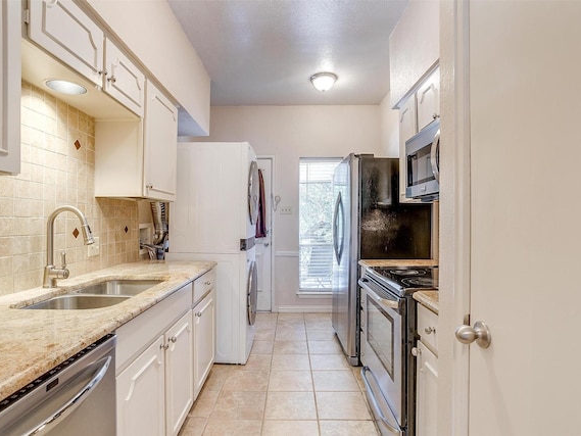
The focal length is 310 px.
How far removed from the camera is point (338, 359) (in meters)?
2.66

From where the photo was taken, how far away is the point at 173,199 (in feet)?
7.59

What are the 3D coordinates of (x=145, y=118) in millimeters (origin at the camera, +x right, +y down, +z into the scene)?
(-872, -595, 1862)

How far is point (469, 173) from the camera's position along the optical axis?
0.84 meters

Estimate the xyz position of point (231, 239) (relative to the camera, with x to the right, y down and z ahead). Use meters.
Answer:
(-0.48, 0.17, 2.50)

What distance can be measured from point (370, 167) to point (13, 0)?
2.15 m

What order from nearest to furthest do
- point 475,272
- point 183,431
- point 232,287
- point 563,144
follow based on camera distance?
point 563,144 → point 475,272 → point 183,431 → point 232,287

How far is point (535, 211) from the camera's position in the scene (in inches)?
24.3

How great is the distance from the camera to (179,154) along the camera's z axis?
2.51 meters

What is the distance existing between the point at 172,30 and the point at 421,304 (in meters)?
2.30

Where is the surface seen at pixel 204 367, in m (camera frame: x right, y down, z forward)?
(-0.59, 1.03, 2.14)

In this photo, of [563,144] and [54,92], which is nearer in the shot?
[563,144]

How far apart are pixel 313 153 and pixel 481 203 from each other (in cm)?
326

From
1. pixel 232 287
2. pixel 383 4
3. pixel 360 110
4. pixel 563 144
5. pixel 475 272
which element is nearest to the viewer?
pixel 563 144

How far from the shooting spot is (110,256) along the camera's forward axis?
2068 millimetres

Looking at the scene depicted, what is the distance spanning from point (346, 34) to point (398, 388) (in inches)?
95.6

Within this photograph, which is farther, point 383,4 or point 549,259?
point 383,4

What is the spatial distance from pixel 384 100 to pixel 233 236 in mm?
2513

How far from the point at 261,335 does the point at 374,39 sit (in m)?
2.91

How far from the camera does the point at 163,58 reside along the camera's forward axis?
6.58 ft

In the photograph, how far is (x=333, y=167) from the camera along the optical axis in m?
4.00

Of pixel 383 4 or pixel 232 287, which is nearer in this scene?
pixel 383 4

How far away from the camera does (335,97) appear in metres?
3.68
